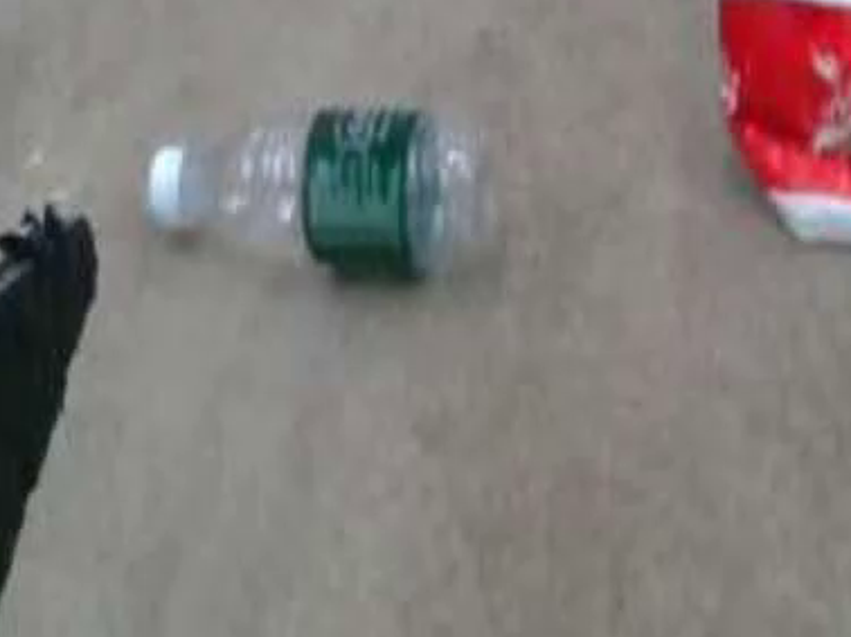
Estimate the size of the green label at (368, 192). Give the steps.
True span ≈ 5.0 cm
Opposite edges: (305, 192), (408, 193)
Apparent span = sqrt((408 - 305)^2 + (193 - 192)^2) = 103 px
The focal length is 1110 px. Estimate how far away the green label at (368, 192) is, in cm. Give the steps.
Distance = focal length * true span / apparent span = 1110 * 5.0 / 103 = 53.9 cm
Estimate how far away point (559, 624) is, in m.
0.448
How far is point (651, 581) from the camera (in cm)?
45.6
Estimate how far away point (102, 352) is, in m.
0.546
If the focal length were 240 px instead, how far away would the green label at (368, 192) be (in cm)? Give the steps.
Distance = focal length * true span / apparent span = 240 * 5.0 / 103 = 11.7 cm
